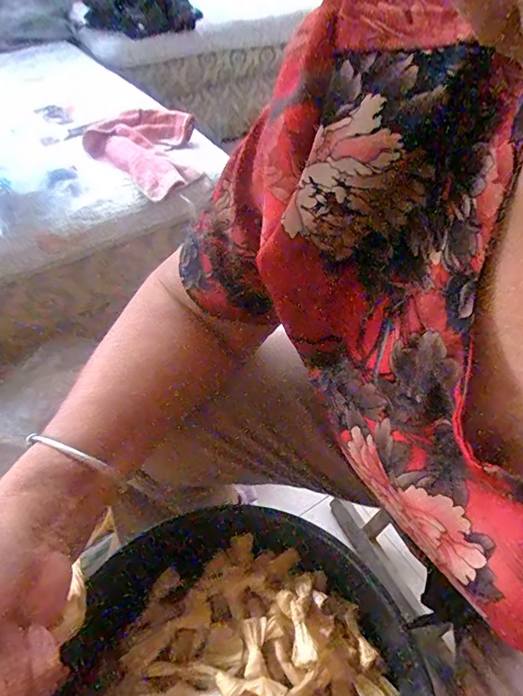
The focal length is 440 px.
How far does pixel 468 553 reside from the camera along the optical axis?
0.684ft

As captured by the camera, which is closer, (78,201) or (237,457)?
(237,457)

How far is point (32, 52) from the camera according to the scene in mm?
1182

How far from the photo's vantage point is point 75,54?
1313 millimetres

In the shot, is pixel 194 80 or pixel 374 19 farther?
pixel 194 80

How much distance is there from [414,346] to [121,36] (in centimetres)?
157.3

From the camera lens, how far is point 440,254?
0.625 ft

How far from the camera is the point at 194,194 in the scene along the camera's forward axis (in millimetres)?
748

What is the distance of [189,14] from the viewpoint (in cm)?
145.5

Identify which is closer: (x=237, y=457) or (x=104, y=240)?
(x=237, y=457)

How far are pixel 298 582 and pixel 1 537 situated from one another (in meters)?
0.30

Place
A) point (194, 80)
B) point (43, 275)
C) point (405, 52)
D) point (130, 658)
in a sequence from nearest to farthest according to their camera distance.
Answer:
point (405, 52)
point (130, 658)
point (43, 275)
point (194, 80)

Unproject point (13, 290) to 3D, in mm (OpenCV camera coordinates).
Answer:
(-374, -88, 665)

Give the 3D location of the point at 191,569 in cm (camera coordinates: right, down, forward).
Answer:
(-7.2, 22.9, 45.5)

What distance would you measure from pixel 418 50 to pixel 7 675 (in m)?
0.30

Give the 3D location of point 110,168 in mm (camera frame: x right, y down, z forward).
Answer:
(-262, -312, 764)

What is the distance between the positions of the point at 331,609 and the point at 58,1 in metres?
1.79

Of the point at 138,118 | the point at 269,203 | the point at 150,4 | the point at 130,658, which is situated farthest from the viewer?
the point at 150,4

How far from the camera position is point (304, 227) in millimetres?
205

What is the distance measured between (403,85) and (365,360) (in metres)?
0.14

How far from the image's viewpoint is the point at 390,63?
0.17m

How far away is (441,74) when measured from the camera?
0.527ft

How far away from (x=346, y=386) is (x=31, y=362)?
68.8 centimetres
